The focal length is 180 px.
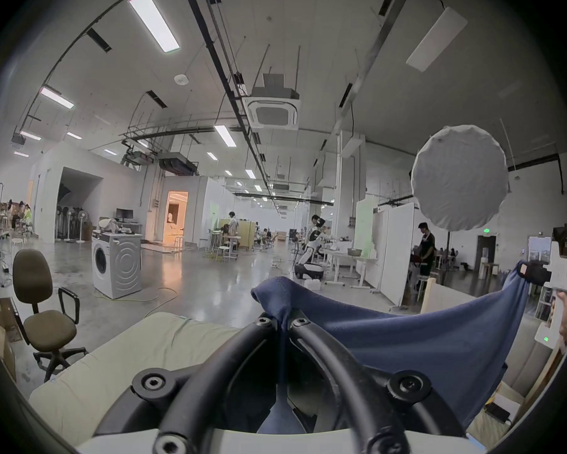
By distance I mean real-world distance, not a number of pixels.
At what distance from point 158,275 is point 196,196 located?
437.5 cm

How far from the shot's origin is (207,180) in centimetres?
652.5

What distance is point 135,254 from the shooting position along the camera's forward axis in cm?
189.8

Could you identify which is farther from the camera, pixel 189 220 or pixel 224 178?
pixel 224 178

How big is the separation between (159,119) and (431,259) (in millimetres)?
9721

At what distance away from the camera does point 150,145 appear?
17.599ft

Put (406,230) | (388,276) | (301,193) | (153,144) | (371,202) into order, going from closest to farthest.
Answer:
(406,230) → (388,276) → (371,202) → (153,144) → (301,193)

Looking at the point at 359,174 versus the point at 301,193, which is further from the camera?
the point at 301,193

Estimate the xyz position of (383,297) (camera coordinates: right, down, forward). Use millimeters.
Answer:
(1950, 1358, 2990)

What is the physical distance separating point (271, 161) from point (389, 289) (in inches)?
282.25

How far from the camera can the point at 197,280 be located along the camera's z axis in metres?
3.145

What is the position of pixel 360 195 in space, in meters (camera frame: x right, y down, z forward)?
(2.701, -1.116, 5.925)

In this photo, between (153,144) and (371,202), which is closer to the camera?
(371,202)

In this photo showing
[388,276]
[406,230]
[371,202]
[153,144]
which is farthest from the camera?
[153,144]

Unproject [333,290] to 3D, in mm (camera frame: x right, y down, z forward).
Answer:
(1031, 1292, 3444)

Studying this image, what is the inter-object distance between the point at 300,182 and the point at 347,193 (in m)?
2.701

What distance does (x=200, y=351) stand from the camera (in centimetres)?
67.7

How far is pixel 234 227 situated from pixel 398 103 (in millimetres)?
6806

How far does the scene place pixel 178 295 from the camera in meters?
2.298

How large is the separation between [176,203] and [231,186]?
2.436 meters

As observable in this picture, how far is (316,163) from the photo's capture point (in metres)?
7.422

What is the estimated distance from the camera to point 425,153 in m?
0.874

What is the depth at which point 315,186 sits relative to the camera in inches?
296.10
